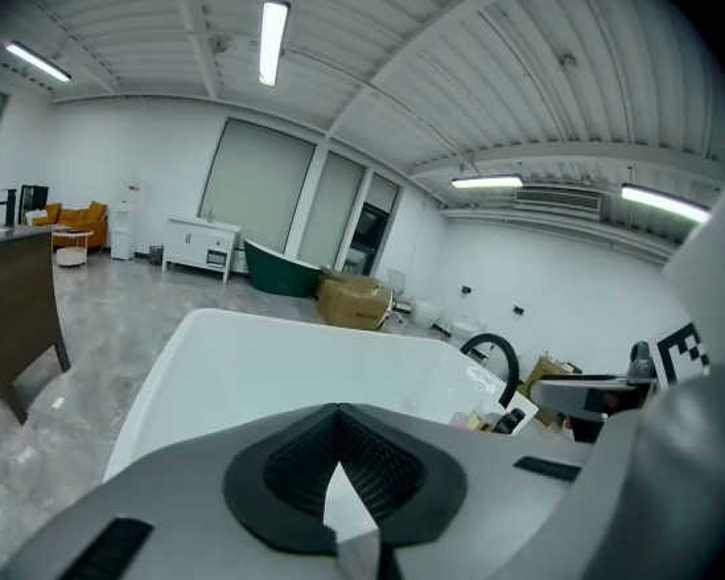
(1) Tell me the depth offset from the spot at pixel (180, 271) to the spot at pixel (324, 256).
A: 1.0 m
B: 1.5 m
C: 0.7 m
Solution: B
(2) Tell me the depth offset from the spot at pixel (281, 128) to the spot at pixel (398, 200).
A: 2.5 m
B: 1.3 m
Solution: B
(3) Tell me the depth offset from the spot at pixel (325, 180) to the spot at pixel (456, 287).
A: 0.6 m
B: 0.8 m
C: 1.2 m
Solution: B
